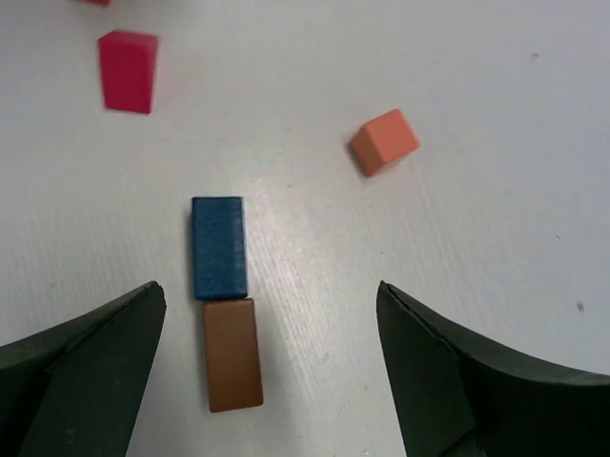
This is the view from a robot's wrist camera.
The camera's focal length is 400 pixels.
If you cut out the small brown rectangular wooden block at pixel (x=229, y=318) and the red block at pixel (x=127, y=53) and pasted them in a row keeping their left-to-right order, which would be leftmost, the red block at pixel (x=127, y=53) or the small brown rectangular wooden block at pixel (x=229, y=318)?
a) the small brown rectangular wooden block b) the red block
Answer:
b
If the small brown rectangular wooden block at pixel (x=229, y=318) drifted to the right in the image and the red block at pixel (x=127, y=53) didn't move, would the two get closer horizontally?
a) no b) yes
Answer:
a
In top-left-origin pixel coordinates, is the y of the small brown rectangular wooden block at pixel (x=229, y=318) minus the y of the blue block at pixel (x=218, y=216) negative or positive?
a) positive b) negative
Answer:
a
